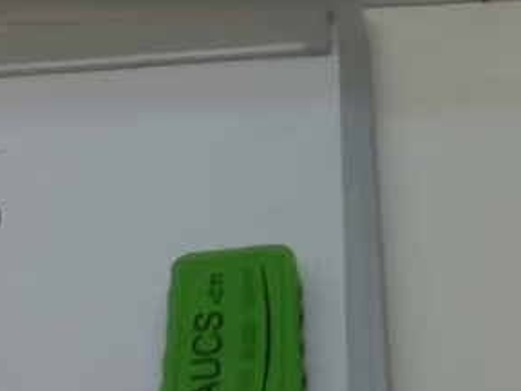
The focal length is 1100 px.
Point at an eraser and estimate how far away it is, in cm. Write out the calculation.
Position in the image: (236, 359)
Edges: (163, 360), (304, 360)
Apparent size = 304 - 163 = 141 px
Physical size ≈ 5.9 cm
Distance = focal length · physical size / apparent size = 1100 · 5.9 / 141 = 46.0 cm
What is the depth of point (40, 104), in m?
0.618
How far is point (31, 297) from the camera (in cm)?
51.9
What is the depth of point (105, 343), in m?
0.497
